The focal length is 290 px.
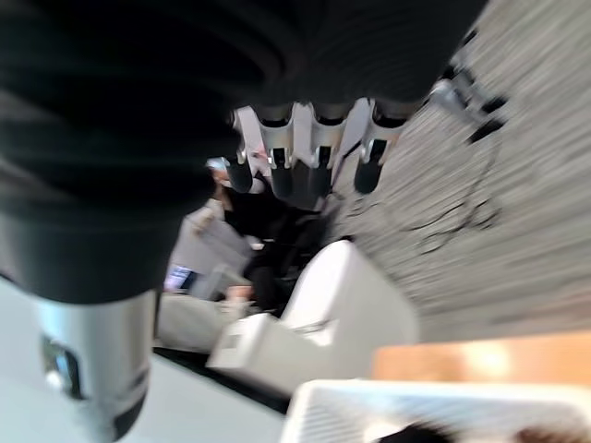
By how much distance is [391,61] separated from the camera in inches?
2.75

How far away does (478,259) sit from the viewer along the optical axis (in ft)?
3.344

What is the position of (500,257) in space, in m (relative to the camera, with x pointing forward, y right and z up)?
(0.956, 0.714, -0.070)

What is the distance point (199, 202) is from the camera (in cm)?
6.3

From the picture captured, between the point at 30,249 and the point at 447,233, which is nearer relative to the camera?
the point at 30,249

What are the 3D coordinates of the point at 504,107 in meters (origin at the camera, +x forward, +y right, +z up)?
(1.356, 1.037, 0.596)

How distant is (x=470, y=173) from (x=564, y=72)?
50.8 cm

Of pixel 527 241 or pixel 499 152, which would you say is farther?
pixel 499 152

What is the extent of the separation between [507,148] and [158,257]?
153.5 centimetres

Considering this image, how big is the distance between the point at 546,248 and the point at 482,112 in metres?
0.919

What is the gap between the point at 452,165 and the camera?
4.755 ft

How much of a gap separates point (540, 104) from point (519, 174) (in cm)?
36.8

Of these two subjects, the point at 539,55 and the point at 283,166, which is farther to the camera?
the point at 539,55

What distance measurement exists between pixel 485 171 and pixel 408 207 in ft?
1.281

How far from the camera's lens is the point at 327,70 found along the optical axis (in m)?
0.068

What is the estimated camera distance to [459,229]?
117.5cm

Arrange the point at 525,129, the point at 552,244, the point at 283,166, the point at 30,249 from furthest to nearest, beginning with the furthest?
the point at 525,129 > the point at 552,244 > the point at 283,166 > the point at 30,249

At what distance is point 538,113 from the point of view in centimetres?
116.1

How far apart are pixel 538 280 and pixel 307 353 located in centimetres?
67.9

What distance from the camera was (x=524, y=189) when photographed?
1.022 m

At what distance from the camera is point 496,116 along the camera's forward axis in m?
1.377

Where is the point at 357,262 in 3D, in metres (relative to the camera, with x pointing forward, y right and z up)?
(1.042, 0.273, -0.097)

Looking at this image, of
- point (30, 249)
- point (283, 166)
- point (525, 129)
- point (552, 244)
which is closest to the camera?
point (30, 249)
